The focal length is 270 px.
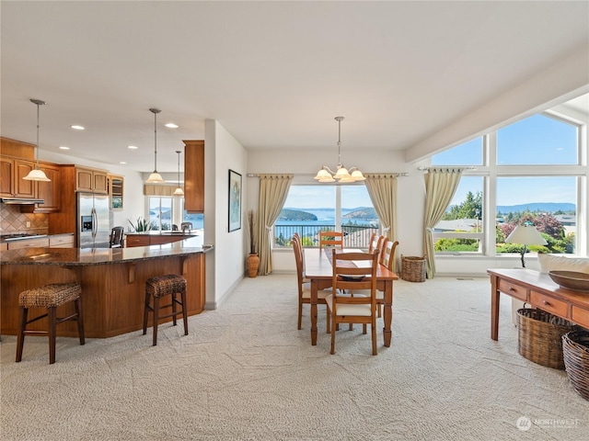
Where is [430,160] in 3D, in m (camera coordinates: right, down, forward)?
(2.84, -1.26, 5.74)

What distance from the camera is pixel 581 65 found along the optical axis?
2133 mm

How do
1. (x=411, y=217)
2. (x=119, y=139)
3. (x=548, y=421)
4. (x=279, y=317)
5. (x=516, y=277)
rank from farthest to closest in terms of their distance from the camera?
(x=411, y=217) → (x=119, y=139) → (x=279, y=317) → (x=516, y=277) → (x=548, y=421)

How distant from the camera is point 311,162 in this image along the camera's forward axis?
5867mm

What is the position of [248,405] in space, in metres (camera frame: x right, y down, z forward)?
(-0.32, 1.30, 1.92)

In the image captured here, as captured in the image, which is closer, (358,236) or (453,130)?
(453,130)

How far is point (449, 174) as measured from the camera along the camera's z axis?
5.62 metres

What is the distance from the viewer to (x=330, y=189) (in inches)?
239

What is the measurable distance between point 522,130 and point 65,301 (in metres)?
7.86

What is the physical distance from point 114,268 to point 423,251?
214 inches

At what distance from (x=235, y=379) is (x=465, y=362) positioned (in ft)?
6.69

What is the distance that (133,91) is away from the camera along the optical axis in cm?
290

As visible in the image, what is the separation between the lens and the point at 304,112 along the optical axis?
139 inches

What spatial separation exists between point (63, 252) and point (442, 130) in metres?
5.33

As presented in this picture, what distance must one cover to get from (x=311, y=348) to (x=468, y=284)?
3.89 metres

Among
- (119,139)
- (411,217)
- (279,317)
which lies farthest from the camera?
(411,217)

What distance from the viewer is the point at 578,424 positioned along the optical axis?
68.7 inches

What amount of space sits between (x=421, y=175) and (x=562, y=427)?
477cm

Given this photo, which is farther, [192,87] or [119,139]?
[119,139]

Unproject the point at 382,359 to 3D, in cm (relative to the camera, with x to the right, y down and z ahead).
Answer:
(81, 129, 253)

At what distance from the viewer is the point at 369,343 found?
9.32 ft

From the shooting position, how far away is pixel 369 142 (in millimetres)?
5219

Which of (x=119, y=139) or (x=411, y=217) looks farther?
(x=411, y=217)
